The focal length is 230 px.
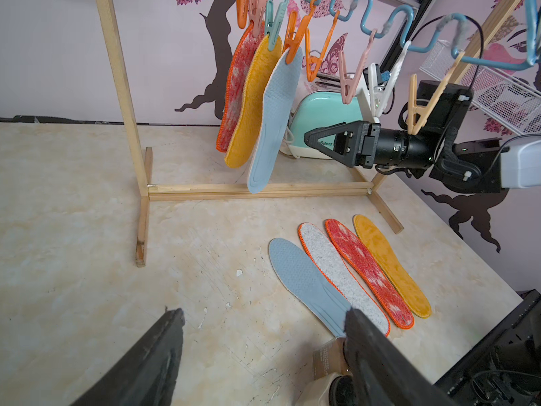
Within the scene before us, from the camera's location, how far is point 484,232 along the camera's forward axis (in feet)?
2.308

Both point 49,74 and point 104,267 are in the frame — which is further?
point 49,74

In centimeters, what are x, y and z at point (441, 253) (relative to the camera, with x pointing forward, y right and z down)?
(61.4, 44.1, 12.1)

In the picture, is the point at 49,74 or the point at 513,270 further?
the point at 513,270

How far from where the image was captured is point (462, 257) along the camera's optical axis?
62.9 centimetres

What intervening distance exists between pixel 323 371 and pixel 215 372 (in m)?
0.145

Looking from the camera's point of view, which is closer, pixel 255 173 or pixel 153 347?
pixel 153 347

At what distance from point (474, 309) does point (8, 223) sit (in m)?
0.897

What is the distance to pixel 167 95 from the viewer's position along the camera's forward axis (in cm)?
60.3

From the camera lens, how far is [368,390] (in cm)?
8.2

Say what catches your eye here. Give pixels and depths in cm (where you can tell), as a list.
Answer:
- mustard yellow fleecy insole [251, 105]
- hanging grey-blue foam insole [270, 129]: 36.3 cm
- orange clothespin [292, 45]

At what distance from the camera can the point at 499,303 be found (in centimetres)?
55.7

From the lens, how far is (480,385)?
40.3 centimetres

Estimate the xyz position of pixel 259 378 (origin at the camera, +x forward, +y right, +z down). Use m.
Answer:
(0.320, -0.017, 0.226)

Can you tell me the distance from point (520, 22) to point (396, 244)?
0.602 meters

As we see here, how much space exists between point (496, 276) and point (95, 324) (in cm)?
87.8

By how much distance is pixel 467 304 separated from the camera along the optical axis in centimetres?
52.8

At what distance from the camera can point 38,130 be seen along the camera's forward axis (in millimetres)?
470
